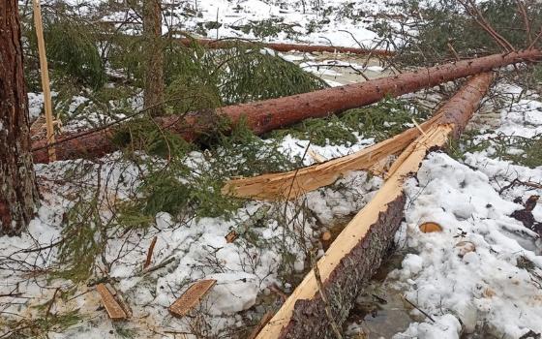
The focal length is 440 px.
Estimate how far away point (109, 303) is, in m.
2.332
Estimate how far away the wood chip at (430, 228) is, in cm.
326.8
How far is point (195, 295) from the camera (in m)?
2.410
